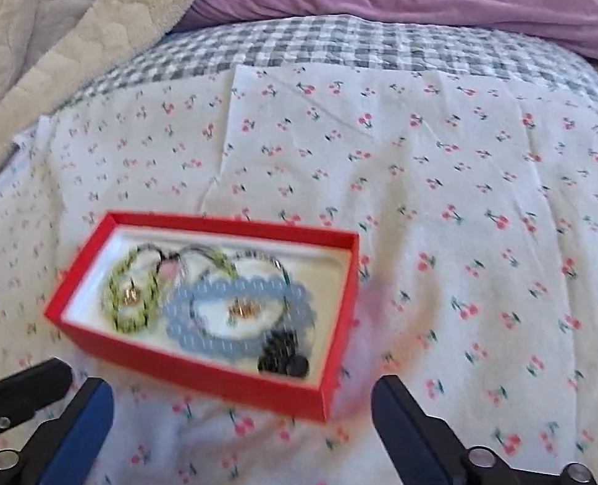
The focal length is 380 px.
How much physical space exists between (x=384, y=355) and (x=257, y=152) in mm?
215

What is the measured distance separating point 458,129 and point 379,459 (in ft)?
0.895

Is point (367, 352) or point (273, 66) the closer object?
point (367, 352)

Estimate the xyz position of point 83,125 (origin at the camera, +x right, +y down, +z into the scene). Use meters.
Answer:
(-0.273, -0.160, 0.422)

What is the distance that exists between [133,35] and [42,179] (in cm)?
28.1

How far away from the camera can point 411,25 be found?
0.460 m

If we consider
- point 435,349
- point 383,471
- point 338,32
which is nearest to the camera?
point 383,471

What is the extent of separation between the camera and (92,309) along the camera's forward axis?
0.716 ft

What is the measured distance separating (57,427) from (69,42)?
2.253ft

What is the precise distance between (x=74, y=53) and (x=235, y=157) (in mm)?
430

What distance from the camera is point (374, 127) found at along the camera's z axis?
13.01 inches

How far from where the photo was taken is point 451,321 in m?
0.217

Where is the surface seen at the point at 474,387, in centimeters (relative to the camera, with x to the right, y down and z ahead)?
(10.3, 7.9, 19.0)

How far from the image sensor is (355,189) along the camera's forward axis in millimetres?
293

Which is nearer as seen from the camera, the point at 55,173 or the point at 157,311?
the point at 157,311

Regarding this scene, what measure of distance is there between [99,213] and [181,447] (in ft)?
0.766

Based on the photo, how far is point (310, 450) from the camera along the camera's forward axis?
0.590 ft

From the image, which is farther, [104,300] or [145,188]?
[145,188]

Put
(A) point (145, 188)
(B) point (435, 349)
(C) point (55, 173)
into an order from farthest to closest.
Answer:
(C) point (55, 173) → (A) point (145, 188) → (B) point (435, 349)

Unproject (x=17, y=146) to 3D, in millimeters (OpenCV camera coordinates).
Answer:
(-430, -165, 464)

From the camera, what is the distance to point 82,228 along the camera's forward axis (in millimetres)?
309

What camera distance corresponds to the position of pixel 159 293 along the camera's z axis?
219 mm

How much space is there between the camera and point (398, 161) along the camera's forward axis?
11.76 inches
